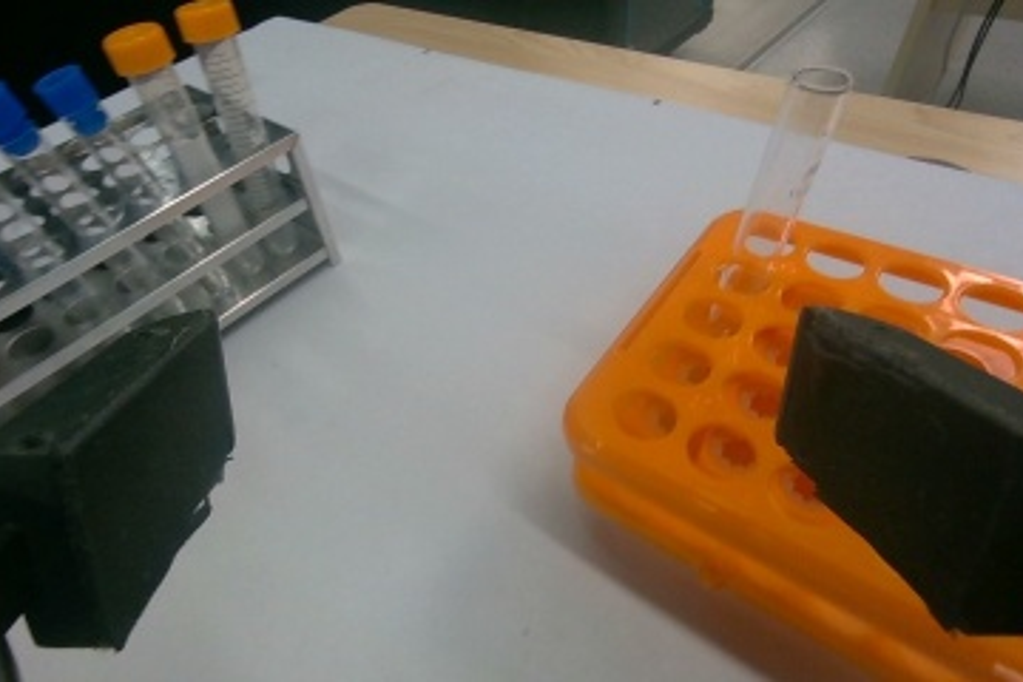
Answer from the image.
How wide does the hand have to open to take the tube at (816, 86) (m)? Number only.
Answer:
0.014
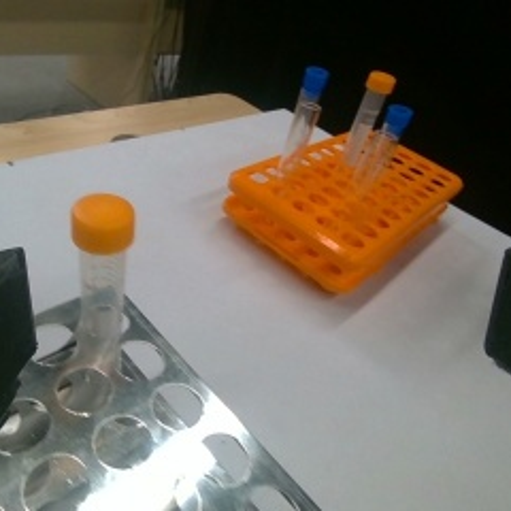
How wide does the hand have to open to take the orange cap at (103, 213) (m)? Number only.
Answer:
0.020
